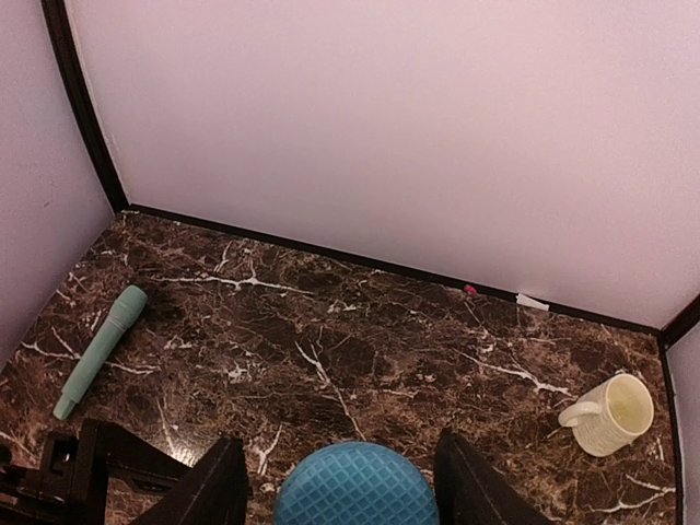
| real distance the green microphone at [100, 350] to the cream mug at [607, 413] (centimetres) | 69.2 |
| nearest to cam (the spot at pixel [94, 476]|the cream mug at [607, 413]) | spot at pixel [94, 476] |
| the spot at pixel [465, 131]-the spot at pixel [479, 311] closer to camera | spot at pixel [465, 131] |
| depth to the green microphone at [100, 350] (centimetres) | 45.4 |
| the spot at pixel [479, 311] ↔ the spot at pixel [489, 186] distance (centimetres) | 20.0 |
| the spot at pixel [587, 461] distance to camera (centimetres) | 39.6 |
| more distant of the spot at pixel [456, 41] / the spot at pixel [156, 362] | spot at pixel [156, 362] |
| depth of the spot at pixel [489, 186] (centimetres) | 48.3 |
